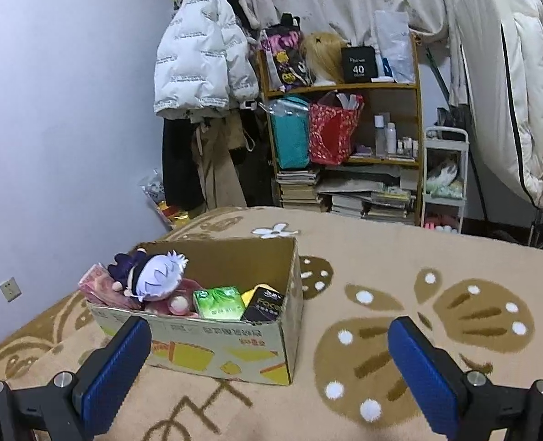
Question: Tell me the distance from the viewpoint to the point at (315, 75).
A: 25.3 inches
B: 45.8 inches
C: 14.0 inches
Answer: B

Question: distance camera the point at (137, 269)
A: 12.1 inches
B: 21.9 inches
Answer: A

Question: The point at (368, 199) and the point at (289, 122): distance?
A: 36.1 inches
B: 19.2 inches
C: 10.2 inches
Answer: B

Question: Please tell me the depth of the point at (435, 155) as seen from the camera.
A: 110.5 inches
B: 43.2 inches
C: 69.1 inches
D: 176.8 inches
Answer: B

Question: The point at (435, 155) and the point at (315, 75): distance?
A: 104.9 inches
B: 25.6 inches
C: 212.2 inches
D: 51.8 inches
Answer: B

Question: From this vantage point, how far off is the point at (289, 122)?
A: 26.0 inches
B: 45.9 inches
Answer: B

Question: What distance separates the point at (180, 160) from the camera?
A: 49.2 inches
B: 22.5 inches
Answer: A

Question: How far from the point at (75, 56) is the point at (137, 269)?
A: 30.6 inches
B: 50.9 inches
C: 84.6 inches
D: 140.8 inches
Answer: B

